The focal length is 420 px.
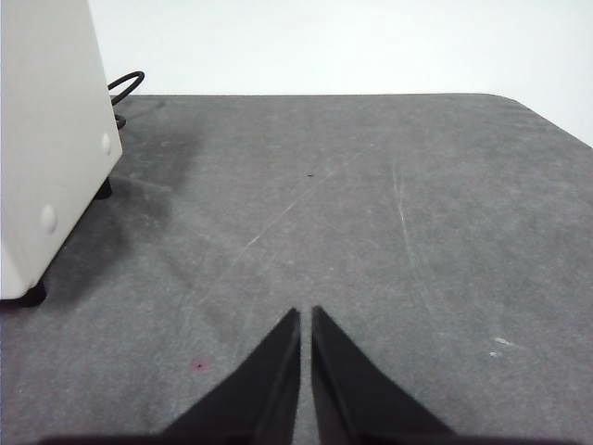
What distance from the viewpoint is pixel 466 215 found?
1.302 feet

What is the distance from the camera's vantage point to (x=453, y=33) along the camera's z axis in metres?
0.651

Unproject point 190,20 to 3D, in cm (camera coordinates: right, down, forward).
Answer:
(-16.7, -29.5, 61.8)

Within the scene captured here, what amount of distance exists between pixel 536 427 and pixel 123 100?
0.654 metres

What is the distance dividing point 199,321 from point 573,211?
364mm

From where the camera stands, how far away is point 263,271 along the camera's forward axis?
32.0 centimetres

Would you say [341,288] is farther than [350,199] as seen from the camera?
No

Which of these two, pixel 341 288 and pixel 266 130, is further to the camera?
pixel 266 130

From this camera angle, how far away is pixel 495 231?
1.232ft

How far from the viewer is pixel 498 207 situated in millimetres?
412

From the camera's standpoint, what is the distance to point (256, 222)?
37.6 cm

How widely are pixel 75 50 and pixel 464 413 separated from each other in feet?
1.160

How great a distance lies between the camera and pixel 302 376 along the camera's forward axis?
0.243 metres

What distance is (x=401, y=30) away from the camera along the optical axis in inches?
25.35

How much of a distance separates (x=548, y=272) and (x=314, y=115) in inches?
15.41

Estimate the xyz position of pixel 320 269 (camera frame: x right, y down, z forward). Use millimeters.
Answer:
(13, 37, 324)

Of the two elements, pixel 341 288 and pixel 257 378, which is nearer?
pixel 257 378

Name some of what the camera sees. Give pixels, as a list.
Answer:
- black power cable (127,91)
